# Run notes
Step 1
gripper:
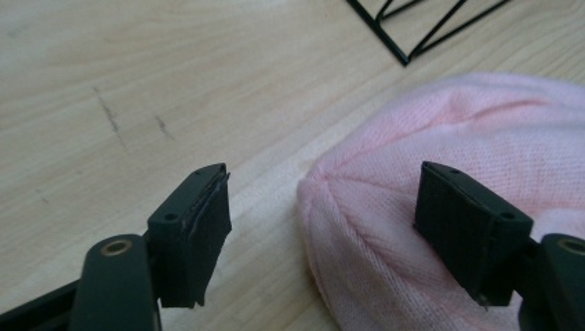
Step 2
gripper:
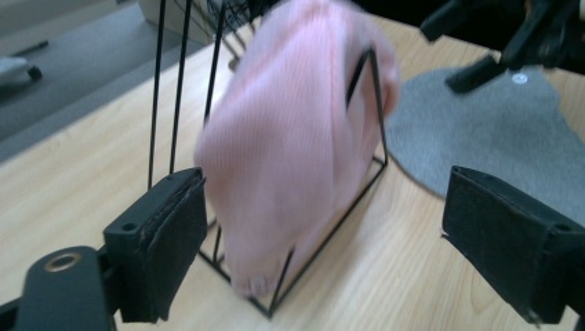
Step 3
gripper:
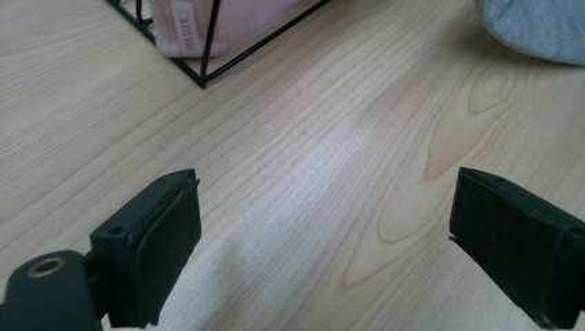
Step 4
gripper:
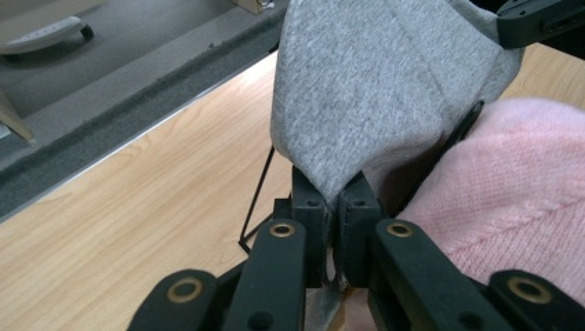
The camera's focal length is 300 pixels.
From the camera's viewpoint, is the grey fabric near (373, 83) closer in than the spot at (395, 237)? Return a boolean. False
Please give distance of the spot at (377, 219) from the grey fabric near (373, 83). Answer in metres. Approx. 0.047 meters
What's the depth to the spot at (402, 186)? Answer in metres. Approx. 0.159 meters
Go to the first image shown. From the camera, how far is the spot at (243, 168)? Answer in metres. Approx. 0.154 meters
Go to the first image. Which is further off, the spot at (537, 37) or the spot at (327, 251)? The spot at (537, 37)
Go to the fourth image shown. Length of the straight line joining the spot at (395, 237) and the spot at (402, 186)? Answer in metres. Approx. 0.097 meters
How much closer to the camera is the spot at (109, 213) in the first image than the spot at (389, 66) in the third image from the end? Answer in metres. 0.045 meters
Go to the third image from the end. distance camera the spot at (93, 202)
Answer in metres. Approx. 0.300 meters
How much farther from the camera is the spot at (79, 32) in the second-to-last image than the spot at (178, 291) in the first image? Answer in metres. 0.118 meters
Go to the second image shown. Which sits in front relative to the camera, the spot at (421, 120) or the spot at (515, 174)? The spot at (515, 174)
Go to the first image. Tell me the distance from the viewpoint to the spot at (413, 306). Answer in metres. Approx. 0.085 meters
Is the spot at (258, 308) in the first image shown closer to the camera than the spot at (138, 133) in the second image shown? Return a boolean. True
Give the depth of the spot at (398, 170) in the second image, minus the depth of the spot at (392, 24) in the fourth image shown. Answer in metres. 0.204 meters
